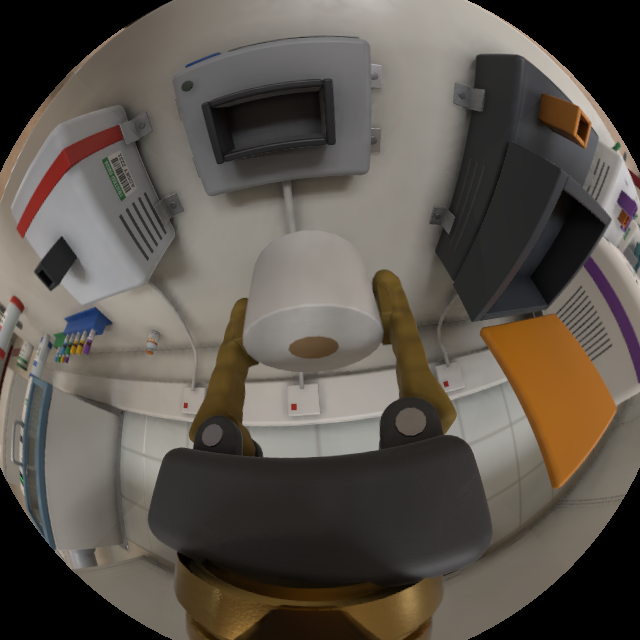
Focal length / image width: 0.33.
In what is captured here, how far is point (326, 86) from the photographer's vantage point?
0.07m

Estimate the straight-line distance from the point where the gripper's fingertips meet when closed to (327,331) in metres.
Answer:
0.05

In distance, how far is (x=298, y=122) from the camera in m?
0.11

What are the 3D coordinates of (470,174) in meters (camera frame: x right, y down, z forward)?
(0.167, -0.161, 0.154)

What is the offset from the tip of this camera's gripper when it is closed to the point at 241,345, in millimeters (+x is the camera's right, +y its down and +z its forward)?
(-38, 24, -29)

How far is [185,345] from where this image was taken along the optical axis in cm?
46.8

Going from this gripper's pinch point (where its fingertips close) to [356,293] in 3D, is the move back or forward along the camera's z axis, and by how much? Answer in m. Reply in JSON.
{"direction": "back", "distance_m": 0.050}

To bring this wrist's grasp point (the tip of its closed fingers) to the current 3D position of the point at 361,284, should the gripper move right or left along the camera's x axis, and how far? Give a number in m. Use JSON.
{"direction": "right", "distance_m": 0.022}

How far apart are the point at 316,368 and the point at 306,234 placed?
0.254 feet

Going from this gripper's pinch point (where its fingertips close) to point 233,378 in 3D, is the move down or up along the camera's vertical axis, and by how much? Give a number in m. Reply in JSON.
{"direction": "down", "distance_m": 0.037}

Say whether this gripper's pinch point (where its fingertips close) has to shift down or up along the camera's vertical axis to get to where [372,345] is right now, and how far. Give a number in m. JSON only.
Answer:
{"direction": "down", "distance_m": 0.024}

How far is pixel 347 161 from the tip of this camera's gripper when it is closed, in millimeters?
122

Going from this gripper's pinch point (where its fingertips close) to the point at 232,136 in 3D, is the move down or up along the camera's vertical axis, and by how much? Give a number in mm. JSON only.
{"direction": "up", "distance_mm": 131}

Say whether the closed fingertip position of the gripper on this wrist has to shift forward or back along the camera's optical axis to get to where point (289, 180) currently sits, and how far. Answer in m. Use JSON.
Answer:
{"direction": "forward", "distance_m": 0.031}

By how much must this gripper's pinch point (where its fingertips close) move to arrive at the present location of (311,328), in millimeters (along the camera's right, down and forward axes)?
(0, 14, -47)

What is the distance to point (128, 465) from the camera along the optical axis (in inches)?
11.78

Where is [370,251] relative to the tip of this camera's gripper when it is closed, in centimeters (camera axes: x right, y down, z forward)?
(7.5, -8.7, 15.0)

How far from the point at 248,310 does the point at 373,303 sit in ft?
0.19

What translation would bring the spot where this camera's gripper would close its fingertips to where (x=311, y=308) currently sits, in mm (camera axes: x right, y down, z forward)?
(0, 6, -58)

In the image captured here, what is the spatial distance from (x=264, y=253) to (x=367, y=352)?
7.7 cm
